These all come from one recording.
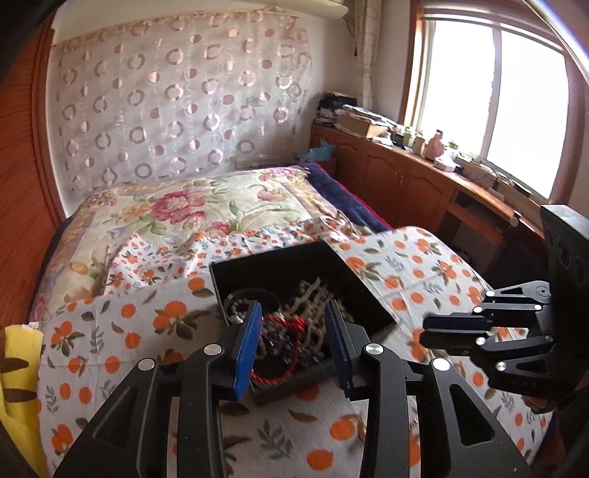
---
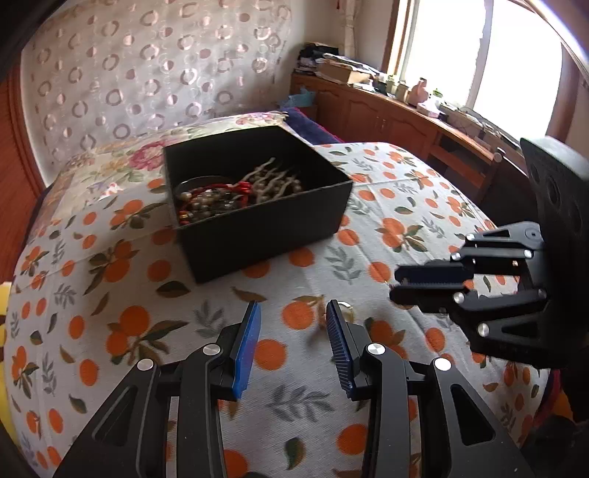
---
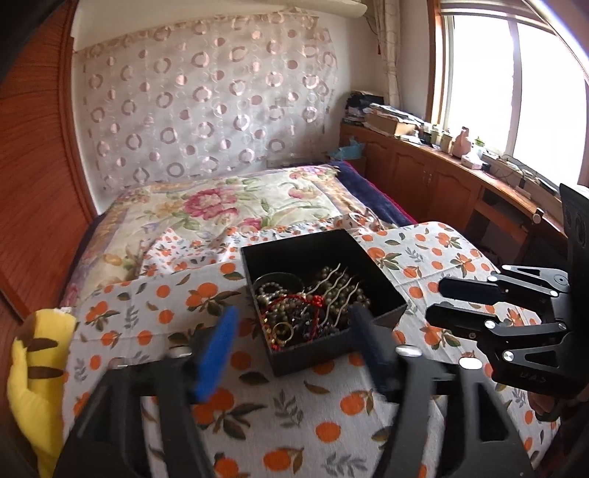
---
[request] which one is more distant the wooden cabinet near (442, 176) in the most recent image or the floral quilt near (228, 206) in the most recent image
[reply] Of the wooden cabinet near (442, 176) in the most recent image and the floral quilt near (228, 206) in the most recent image, the one sitting further away is the wooden cabinet.
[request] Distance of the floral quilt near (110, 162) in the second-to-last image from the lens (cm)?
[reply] Seen from the camera, the floral quilt near (110, 162) in the second-to-last image lies at a depth of 75.1 centimetres.
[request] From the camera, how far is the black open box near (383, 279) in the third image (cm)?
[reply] Relative to the camera, the black open box near (383, 279) in the third image sits at a depth of 21.1 centimetres.
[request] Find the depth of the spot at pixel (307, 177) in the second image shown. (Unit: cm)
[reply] The spot at pixel (307, 177) in the second image shown is at a depth of 20.4 centimetres.
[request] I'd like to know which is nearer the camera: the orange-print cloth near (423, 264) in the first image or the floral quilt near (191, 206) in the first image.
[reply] Between the orange-print cloth near (423, 264) in the first image and the floral quilt near (191, 206) in the first image, the one that comes first in depth is the orange-print cloth.
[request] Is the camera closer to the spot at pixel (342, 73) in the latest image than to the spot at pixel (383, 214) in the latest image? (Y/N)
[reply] N
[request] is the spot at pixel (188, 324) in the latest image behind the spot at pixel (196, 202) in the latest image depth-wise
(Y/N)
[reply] N
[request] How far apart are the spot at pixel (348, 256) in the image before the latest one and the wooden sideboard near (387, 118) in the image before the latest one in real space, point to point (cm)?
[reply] Straight-line distance, the spot at pixel (348, 256) in the image before the latest one to the wooden sideboard near (387, 118) in the image before the latest one: 142.4 centimetres.
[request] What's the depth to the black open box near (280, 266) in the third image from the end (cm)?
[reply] The distance between the lens and the black open box near (280, 266) in the third image from the end is 24.2 centimetres.
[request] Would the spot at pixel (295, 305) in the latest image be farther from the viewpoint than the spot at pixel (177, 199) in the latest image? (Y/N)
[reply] N
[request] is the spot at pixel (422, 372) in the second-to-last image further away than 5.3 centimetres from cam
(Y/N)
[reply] Y
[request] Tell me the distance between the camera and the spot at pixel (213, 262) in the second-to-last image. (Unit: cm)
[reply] The camera's distance to the spot at pixel (213, 262) in the second-to-last image comes out to 14.3 centimetres.
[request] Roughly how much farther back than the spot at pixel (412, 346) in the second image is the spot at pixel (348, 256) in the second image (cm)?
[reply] With the spot at pixel (412, 346) in the second image set to zero depth, the spot at pixel (348, 256) in the second image sits at 4.9 centimetres.
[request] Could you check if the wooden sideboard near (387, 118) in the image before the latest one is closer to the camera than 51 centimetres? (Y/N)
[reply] N
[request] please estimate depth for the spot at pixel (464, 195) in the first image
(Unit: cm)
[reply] The distance between the lens and the spot at pixel (464, 195) in the first image is 102.7 centimetres.
